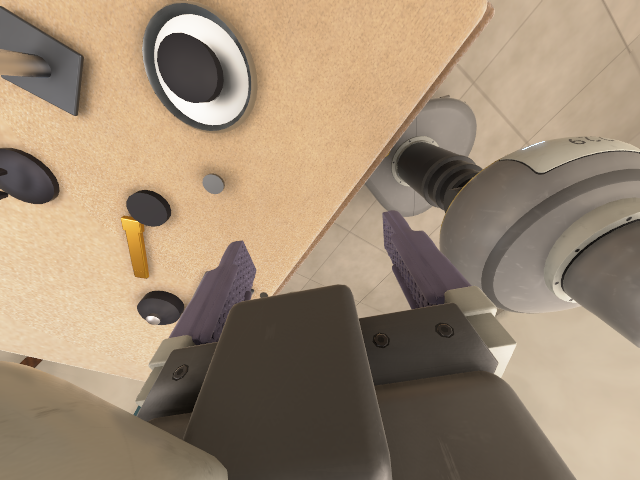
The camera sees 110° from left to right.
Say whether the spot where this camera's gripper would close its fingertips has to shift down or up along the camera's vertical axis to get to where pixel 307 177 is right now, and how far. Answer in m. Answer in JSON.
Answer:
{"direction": "up", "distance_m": 0.136}

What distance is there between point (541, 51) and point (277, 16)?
4.098 feet

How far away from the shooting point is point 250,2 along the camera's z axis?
33.6 centimetres

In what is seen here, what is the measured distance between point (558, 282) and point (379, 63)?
1.448ft

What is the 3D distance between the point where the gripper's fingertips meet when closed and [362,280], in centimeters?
149.6

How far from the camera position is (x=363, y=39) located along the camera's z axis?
364mm

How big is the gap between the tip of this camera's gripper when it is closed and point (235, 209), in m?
0.406

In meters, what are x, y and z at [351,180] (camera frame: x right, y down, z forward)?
(0.068, -0.129, 0.489)

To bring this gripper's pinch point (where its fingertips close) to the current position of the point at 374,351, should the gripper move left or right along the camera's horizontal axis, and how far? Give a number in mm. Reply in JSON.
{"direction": "right", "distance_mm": 18}

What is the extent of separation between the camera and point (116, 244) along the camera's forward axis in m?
0.545

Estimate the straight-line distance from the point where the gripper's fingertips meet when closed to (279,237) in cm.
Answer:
41.0

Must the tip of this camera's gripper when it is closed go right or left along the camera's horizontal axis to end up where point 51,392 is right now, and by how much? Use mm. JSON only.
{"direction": "left", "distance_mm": 30}

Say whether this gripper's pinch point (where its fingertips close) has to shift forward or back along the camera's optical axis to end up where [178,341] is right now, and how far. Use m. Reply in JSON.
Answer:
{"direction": "back", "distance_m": 0.069}

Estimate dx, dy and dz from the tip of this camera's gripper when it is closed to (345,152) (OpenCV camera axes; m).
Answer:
(0.055, -0.180, 0.298)

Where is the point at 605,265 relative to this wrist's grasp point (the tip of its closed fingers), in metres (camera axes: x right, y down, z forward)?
(0.350, 0.029, 0.115)

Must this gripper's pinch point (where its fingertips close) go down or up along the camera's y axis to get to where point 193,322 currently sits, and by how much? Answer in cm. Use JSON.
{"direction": "down", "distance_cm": 3.4}

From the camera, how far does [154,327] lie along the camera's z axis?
711 millimetres

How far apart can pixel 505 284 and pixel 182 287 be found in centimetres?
74.0

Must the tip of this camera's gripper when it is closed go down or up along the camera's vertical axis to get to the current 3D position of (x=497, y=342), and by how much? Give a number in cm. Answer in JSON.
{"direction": "down", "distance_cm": 2.8}

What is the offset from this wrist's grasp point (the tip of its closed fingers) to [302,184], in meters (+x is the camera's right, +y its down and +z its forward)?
(-0.035, -0.122, 0.329)
